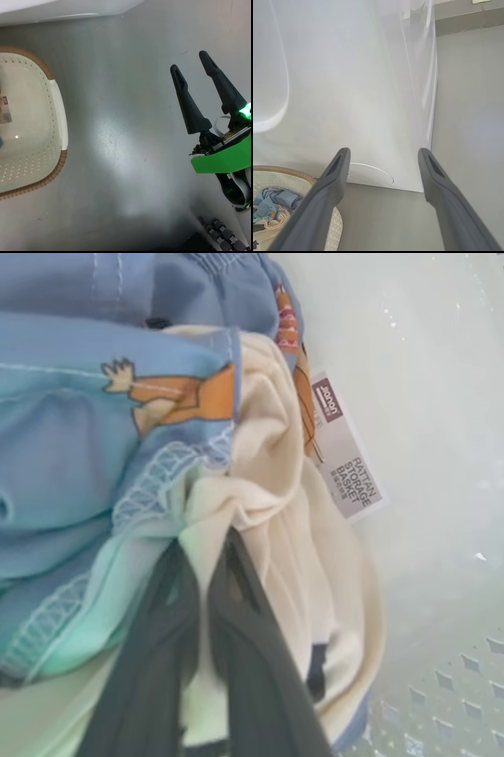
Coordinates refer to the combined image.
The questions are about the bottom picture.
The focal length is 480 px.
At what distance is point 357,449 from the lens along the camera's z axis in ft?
0.700

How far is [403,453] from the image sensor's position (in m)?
0.212

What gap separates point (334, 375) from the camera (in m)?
0.207

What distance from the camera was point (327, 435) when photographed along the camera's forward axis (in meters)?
0.211

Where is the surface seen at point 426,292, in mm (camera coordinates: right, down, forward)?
(63, -77, 173)

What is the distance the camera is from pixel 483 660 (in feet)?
0.653

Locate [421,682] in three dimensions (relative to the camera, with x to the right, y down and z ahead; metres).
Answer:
(0.067, 0.071, 0.208)

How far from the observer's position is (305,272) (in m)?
0.181

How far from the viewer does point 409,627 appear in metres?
0.222

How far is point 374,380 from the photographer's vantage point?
0.673ft

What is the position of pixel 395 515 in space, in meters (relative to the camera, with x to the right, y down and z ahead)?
(0.062, 0.004, 0.219)

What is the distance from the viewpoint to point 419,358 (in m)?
0.193
